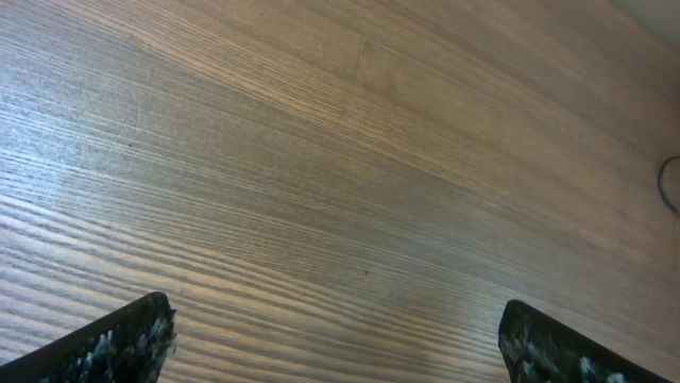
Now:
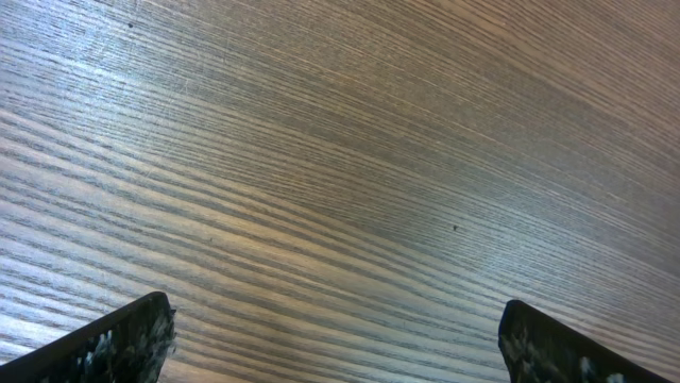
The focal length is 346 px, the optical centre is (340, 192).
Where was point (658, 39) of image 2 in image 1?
[484, 138]
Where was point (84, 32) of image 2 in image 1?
[97, 151]
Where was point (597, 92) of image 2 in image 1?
[452, 172]
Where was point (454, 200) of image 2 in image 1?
[363, 252]
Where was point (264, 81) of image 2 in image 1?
[221, 177]
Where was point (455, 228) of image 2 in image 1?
[366, 272]
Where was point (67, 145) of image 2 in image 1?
[77, 227]
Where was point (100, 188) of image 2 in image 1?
[99, 257]
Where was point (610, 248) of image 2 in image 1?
[484, 280]
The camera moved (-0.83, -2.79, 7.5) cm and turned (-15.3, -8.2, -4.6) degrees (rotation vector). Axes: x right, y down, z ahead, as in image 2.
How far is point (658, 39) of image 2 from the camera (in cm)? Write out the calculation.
In image 1: (484, 138)
Lens distortion: small
Without the rotation = (484, 138) rotated by (15.3, 8.2, 4.6) degrees = (570, 44)
Shift in x = 570 - 658 = -88 px
Pixels from centre = 570 - 340 = 230 px
Depth = (focal length * move right - pixels from centre * move ahead) / shift = (346 * (-0.83) - 230 * 7.5) / (-88) = (-287.18 - 1725) / (-88) = -2012.18 / (-88) = 22.9 cm
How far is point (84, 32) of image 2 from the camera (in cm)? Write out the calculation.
In image 1: (97, 151)
Lens distortion: small
Without the rotation = (97, 151) rotated by (15.3, 8.2, 4.6) degrees = (158, 42)
Shift in x = 158 - 84 = 74 px
Pixels from centre = 158 - 340 = -182 px
Depth = (focal length * move right - pixels from centre * move ahead) / shift = (346 * (-0.83) - (-182) * 7.5) / 74 = (-287.18 - (-1365)) / 74 = 1077.82 / 74 = 14.6 cm
